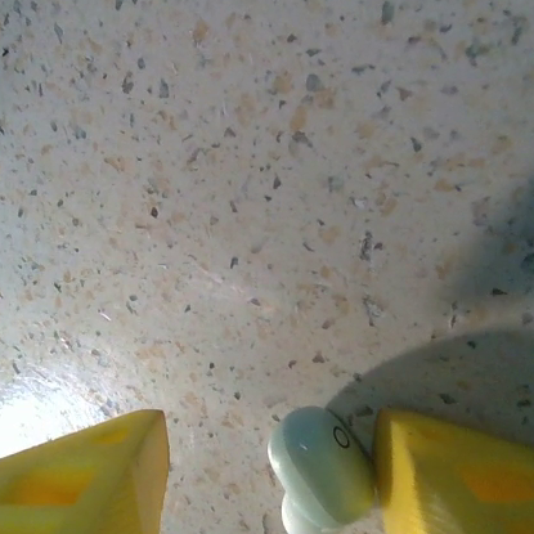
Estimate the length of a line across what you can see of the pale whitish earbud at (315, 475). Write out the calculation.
True size ≈ 1.7 cm
Opposite edges: (282, 483), (370, 463)
Size in pixels = √((370 - 282)² + (483 - 463)²) = 90 px
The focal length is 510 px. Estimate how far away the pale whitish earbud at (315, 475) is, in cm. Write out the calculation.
Distance = focal length × true size / size in pixels = 510 × 1.7 / 90 = 9.6 cm
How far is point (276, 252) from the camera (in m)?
0.096
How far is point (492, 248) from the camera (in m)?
0.077
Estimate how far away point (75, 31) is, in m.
0.110
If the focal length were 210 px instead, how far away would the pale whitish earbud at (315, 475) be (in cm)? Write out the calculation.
Distance = focal length × true size / size in pixels = 210 × 1.7 / 90 = 4.0 cm
